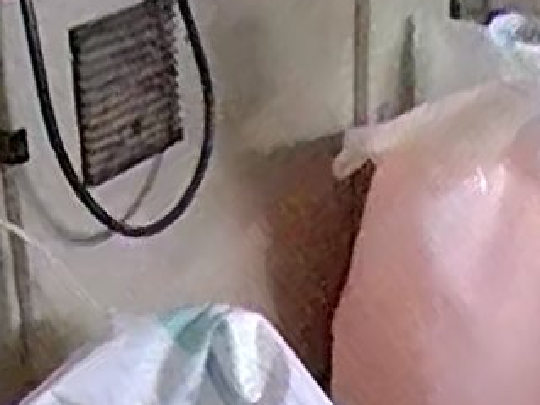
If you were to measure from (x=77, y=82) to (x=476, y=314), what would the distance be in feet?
1.675

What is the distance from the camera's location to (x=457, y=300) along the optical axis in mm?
1256

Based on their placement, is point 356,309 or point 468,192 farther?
point 356,309

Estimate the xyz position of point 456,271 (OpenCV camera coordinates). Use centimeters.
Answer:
(20.0, 7.5, 123.8)

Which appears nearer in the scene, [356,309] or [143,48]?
[143,48]

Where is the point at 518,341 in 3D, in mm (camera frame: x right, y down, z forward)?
(275, 154, 1271)

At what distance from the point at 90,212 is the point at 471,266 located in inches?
16.40

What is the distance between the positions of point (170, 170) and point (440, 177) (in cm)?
27.8

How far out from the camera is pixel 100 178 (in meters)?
1.100

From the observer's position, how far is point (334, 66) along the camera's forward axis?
1.456m

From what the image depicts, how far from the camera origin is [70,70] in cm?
103.3

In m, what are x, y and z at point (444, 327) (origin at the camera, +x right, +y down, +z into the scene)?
(0.194, 0.140, 1.278)

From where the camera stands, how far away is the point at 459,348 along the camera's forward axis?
1.284 m

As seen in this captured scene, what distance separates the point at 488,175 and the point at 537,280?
0.461ft

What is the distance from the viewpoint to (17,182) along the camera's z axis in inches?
39.56

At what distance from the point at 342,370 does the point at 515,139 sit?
1.288 ft

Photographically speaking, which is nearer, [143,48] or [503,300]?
[143,48]

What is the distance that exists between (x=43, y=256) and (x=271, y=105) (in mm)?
409

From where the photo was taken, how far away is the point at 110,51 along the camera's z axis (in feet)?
3.484

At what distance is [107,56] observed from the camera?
3.480ft

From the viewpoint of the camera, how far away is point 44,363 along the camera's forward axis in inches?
42.09
